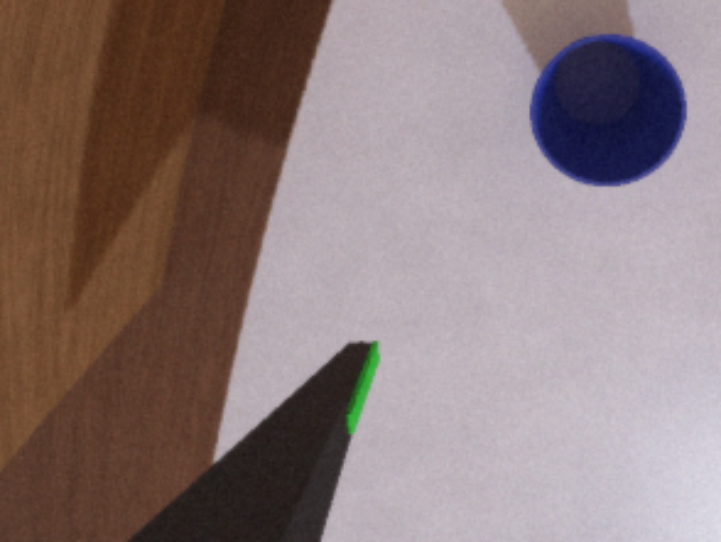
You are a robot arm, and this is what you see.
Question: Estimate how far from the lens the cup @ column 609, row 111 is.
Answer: 48.6 cm

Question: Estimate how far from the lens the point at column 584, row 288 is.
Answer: 55.2 cm

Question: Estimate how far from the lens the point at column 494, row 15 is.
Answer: 47.8 cm

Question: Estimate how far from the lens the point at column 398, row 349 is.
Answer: 60.9 cm

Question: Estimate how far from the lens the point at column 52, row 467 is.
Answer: 181.0 cm

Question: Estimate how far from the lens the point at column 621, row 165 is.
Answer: 43.8 cm

